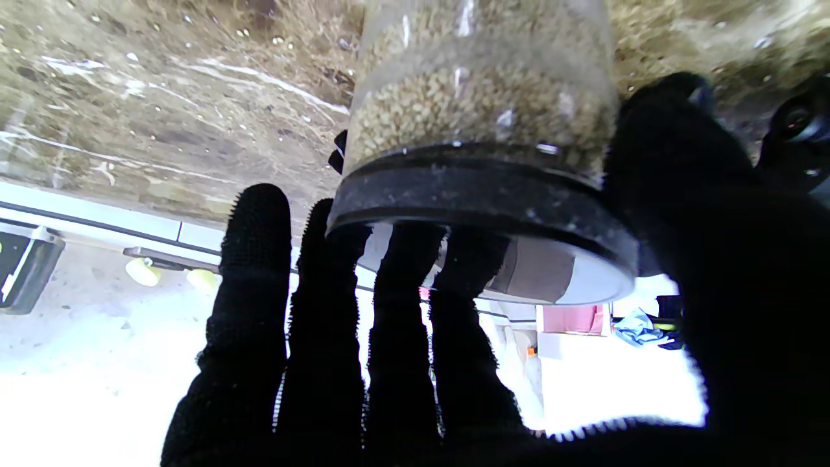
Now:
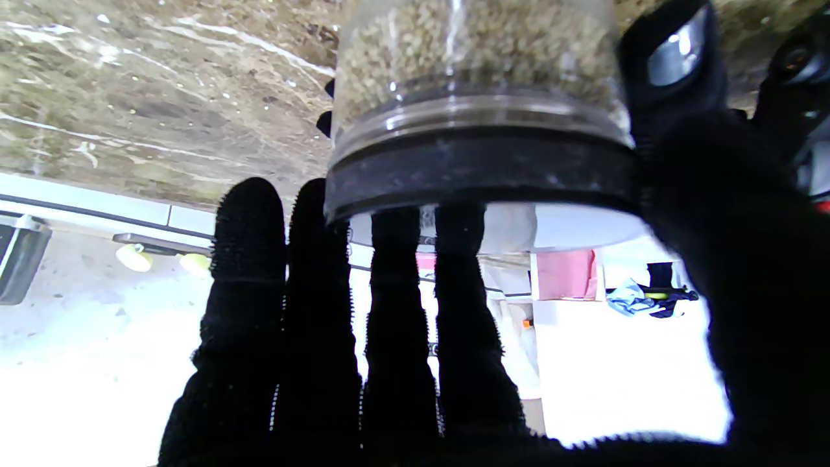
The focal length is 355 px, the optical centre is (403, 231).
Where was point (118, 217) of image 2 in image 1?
[130, 231]
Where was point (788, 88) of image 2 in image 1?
[790, 146]
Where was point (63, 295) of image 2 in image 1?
[71, 306]
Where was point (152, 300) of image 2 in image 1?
[157, 314]
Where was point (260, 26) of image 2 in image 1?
[280, 69]
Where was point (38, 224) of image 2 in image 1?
[52, 236]
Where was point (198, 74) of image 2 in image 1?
[218, 108]
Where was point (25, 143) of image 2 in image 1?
[47, 160]
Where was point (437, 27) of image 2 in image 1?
[445, 100]
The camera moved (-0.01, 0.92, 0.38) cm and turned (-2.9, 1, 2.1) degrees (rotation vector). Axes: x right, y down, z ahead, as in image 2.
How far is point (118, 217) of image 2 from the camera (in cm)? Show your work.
Same point in image 1: (130, 231)
Lens distortion: small
Without the rotation = (130, 231) rotated by (2.9, -1, -2.1) degrees = (120, 223)
Shift in y = 223 - 217 = 6 px, too small to triangulate
Estimated depth ~ 51.0 cm
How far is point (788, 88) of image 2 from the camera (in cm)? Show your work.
Same point in image 1: (790, 146)
Lens distortion: too large to triangulate
Estimated depth ~ 13.6 cm
